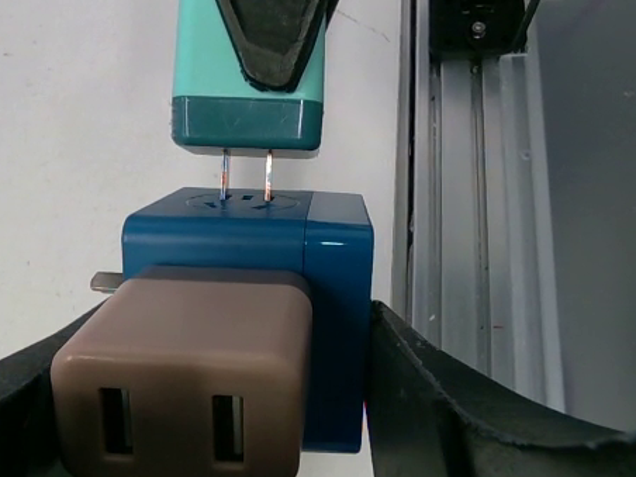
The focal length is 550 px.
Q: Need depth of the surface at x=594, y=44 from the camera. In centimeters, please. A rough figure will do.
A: 42 cm.
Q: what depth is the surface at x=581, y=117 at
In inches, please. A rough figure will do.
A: 16 in.
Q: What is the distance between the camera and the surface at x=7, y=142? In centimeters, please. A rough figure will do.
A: 47 cm.
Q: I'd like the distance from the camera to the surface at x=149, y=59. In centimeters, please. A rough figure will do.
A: 48 cm.
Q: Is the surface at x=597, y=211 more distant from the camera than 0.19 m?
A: Yes.
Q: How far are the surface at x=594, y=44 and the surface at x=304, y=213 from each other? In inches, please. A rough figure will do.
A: 15 in.
